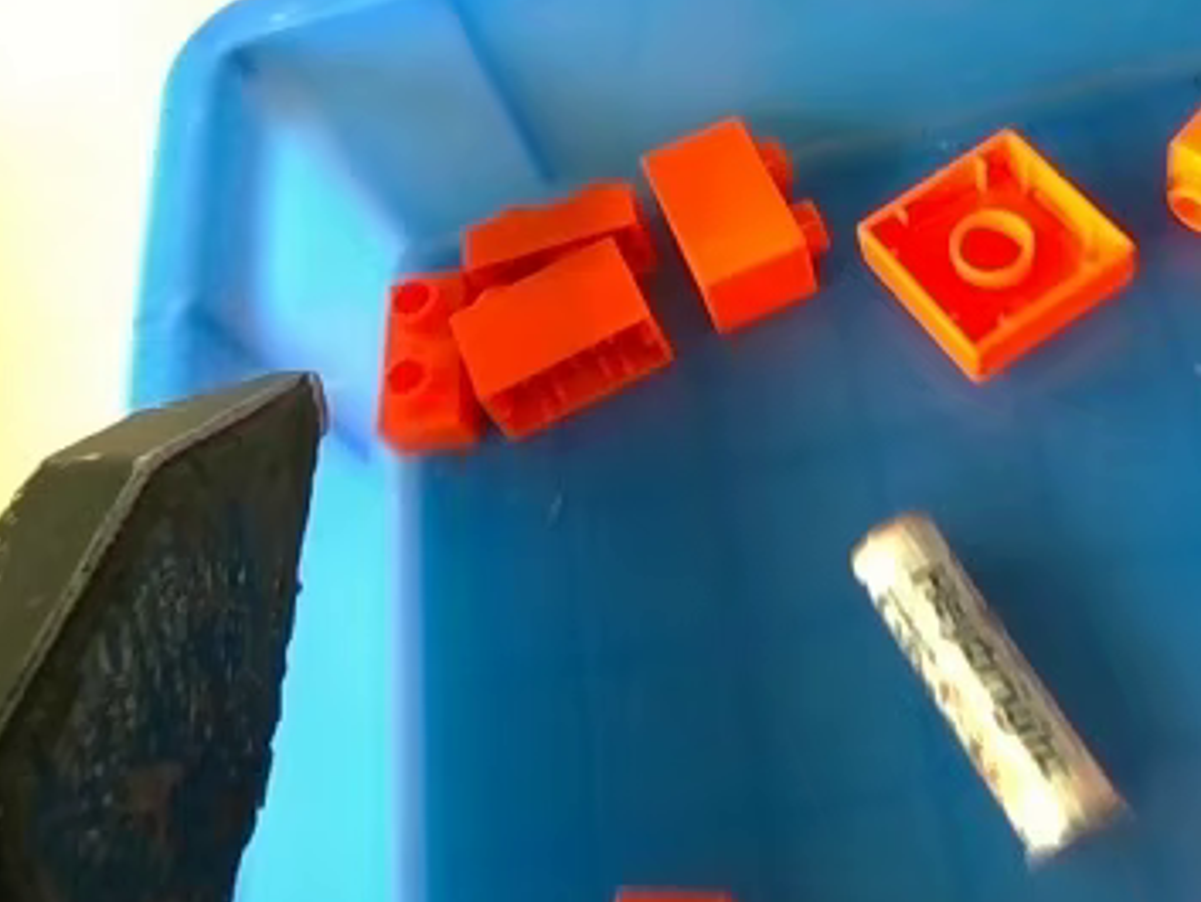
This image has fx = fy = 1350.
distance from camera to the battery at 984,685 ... 7.0 inches
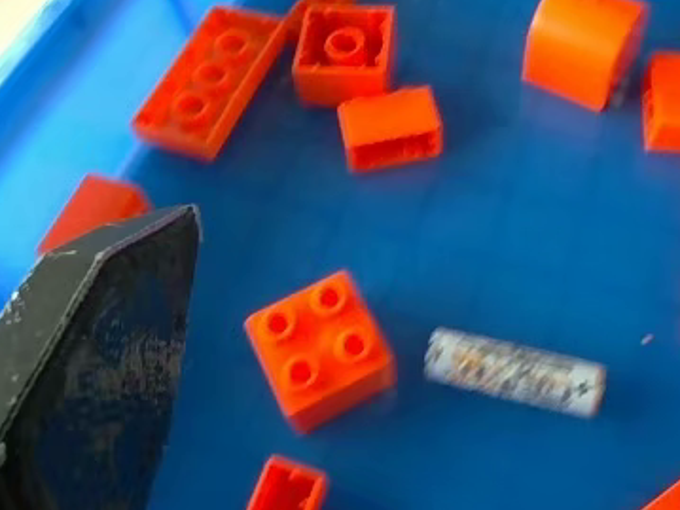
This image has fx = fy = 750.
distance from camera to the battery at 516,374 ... 7.6 inches
